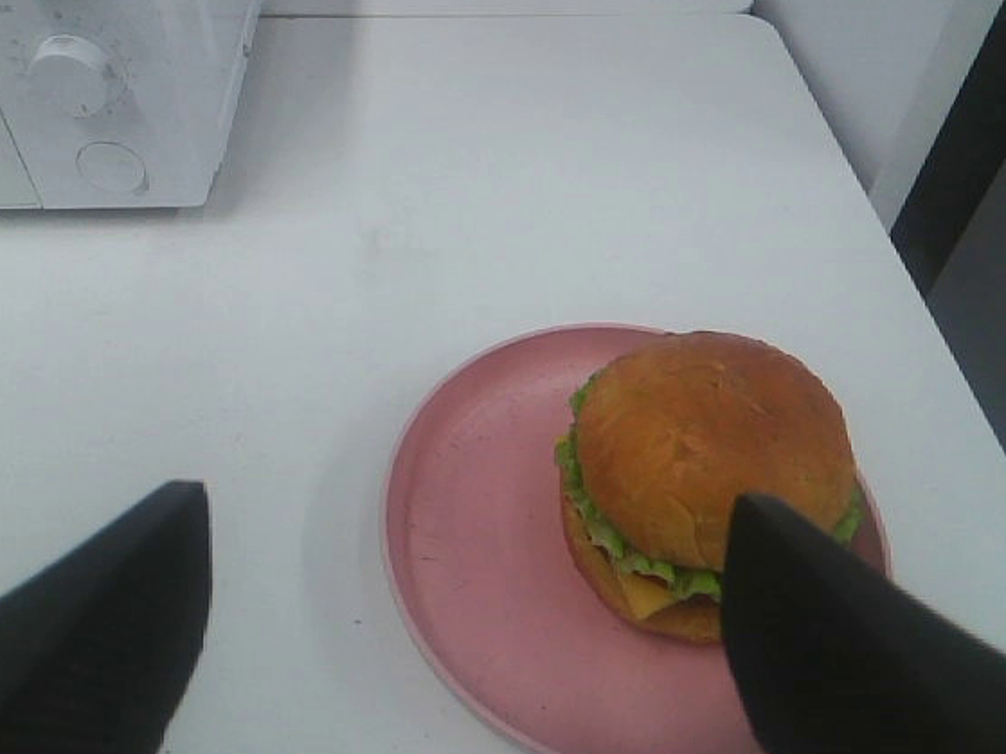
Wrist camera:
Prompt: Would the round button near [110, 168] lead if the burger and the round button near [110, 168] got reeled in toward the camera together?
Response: No

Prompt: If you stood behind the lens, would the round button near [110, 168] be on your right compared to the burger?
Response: No

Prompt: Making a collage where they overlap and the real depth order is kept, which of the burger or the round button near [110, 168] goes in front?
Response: The burger

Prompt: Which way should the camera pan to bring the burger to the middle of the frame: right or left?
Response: Right

